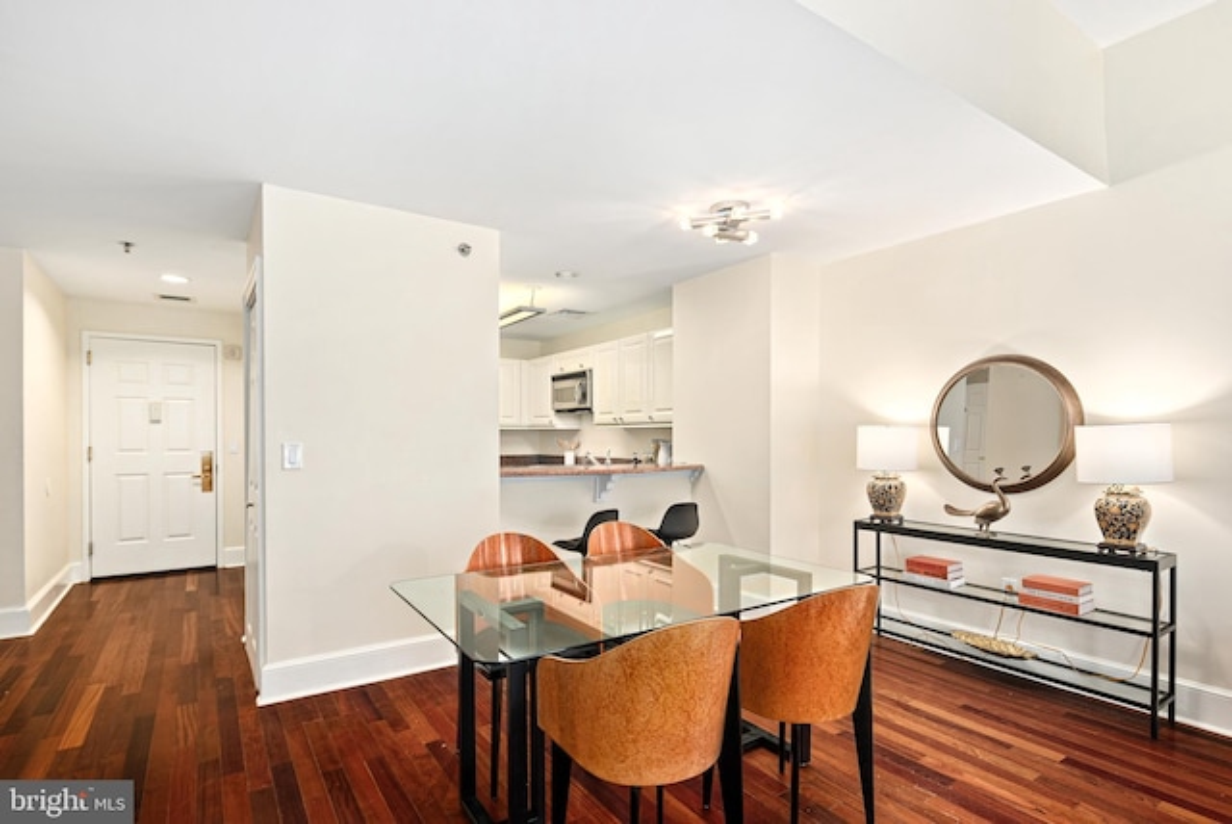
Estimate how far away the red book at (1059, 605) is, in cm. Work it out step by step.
Endpoints: (1018, 600), (1091, 609)
Actual size ≈ 34.1 cm
Size in the image = √((1091 - 1018)² + (609 - 600)²) = 74 px
Focal length ≈ 660 px
Distance = focal length · actual size / size in the image = 660 · 34.1 / 74 = 304.1 cm
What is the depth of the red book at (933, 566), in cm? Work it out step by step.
Endpoints: (905, 562), (962, 571)
Actual size ≈ 31.6 cm
Size in the image = √((962 - 905)² + (571 - 562)²) = 58 px
Distance = focal length · actual size / size in the image = 660 · 31.6 / 58 = 359.6 cm
